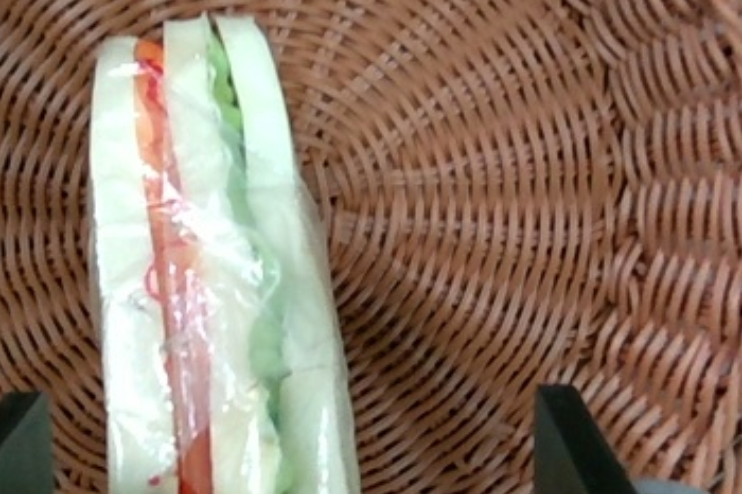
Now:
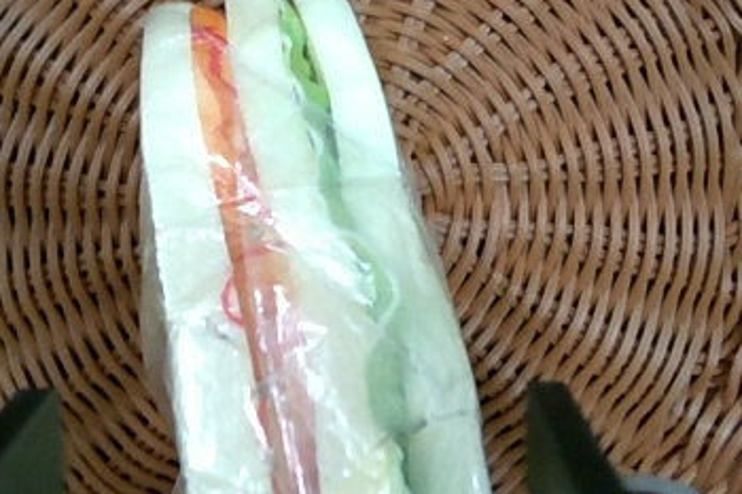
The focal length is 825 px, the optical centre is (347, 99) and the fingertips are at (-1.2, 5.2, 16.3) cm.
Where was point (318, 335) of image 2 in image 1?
[215, 307]
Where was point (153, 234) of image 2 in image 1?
[95, 229]
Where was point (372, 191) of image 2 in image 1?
[268, 196]
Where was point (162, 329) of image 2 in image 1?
[98, 303]
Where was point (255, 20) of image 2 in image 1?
[187, 53]
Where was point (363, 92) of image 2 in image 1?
[270, 114]
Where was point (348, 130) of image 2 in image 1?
[255, 146]
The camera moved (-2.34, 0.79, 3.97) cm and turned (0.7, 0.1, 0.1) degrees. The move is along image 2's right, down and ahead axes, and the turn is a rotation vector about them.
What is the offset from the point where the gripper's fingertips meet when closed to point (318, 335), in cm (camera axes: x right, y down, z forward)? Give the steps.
Same point in image 1: (215, 307)
Lens distortion: small
Without the rotation = (215, 307) rotated by (-0.7, -0.1, -0.1) degrees = (213, 318)
Shift in x = 213 - 318 = -105 px
Pixels from centre = 213 - 347 = -134 px
Depth = (focal length * move right - pixels from centre * move ahead) / shift = (825 * (-2.34) - (-134) * 3.97) / (-105) = (-1930.5 - (-531.98)) / (-105) = -1398.52 / (-105) = 13.3 cm
Right of the camera = (x - centre x) * depth / focal length = (318 - 347) * 13.3 / 825 = -0.5 cm
Down from the camera = (y - centre y) * depth / focal length = (335 - 99) * 13.3 / 825 = 3.8 cm
Offset = (right, down, depth) - fingertips = (-0.5, 3.8, 13.3) - (-1.2, 5.2, 16.3) = (0.7, -1.4, -3.0) cm
Between the fingers? no
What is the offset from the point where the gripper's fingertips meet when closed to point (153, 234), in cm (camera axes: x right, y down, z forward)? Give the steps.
Same point in image 1: (95, 229)
Lens distortion: small
Without the rotation = (95, 229) rotated by (-0.7, -0.1, -0.1) degrees = (93, 240)
Shift in x = 93 - 153 = -60 px
Pixels from centre = 93 - 347 = -254 px
Depth = (focal length * move right - pixels from centre * move ahead) / shift = (825 * (-2.34) - (-254) * 3.97) / (-60) = (-1930.5 - (-1008.38)) / (-60) = -922.12 / (-60) = 15.4 cm
Right of the camera = (x - centre x) * depth / focal length = (153 - 347) * 15.4 / 825 = -3.6 cm
Down from the camera = (y - centre y) * depth / focal length = (234 - 99) * 15.4 / 825 = 2.5 cm
Offset = (right, down, depth) - fingertips = (-3.6, 2.5, 15.4) - (-1.2, 5.2, 16.3) = (-2.4, -2.7, -0.9) cm
Between the fingers? no
